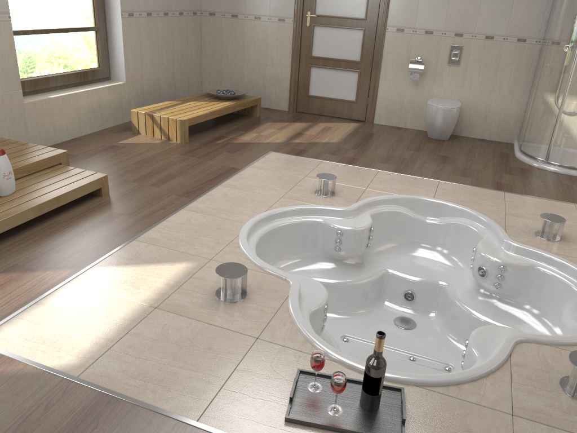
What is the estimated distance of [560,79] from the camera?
14.2 feet

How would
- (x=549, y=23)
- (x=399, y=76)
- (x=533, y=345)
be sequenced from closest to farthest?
(x=533, y=345)
(x=549, y=23)
(x=399, y=76)

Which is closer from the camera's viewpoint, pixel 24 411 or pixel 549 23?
pixel 24 411

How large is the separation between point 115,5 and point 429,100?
10.8 feet

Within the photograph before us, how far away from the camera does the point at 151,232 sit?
2.93 meters

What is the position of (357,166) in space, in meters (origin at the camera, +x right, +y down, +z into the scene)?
(0.59, -0.43, 4.30)

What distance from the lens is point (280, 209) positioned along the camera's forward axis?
10.8ft

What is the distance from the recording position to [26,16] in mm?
4054

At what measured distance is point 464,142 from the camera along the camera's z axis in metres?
5.28

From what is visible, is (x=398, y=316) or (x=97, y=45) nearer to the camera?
(x=398, y=316)

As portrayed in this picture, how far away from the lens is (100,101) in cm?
478

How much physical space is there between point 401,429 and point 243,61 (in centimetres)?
525

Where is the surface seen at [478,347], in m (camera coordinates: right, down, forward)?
(0.84, 0.58, 2.20)

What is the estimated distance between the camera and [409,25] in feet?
17.4

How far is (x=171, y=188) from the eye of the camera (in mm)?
3572

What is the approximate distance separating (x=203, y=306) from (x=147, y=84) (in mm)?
3801

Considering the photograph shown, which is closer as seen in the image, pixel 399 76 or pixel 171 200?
pixel 171 200

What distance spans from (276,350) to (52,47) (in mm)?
3685

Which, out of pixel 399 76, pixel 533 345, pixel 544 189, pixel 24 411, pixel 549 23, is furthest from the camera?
pixel 399 76

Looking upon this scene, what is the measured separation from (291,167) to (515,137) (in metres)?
2.70

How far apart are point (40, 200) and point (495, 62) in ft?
14.7

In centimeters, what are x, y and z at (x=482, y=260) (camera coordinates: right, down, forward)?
(119, 27, 306)

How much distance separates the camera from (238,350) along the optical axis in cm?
201
